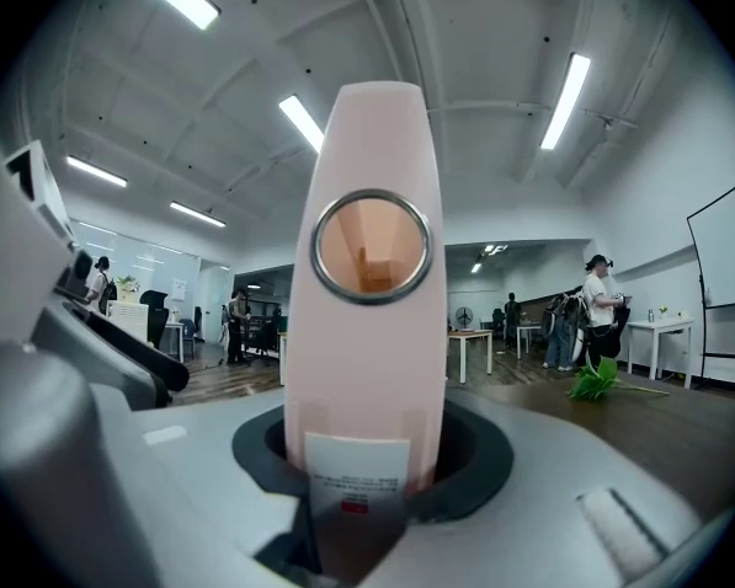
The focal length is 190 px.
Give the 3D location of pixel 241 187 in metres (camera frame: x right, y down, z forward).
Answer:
(-2.782, -2.319, 3.321)

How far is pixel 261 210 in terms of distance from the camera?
4280mm

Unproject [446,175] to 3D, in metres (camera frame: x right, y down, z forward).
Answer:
(1.359, -2.075, 2.740)

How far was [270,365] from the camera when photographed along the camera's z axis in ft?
11.080

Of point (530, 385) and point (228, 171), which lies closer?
point (530, 385)

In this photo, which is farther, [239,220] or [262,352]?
[239,220]

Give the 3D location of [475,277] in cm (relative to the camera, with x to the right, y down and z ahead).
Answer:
(321.7, -48.8, 501.2)

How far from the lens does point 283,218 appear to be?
4179 millimetres

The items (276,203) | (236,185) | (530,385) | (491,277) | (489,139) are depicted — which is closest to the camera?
(530,385)

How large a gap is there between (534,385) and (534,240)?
114.61 inches

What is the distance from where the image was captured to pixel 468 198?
8.639ft

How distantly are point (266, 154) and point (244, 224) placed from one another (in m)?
2.774

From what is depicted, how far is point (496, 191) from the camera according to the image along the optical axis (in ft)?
8.034

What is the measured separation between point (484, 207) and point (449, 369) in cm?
288.8

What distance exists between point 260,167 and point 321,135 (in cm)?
226.3

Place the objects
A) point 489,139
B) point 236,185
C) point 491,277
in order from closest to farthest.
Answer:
point 489,139
point 236,185
point 491,277

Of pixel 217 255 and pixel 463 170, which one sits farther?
pixel 217 255

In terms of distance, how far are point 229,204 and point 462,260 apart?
21.273 feet

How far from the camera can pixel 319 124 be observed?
4.739ft

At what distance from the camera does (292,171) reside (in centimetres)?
302.5

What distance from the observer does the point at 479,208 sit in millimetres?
2552

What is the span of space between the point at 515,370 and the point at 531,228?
7.748 ft

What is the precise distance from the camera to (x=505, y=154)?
202.0 cm
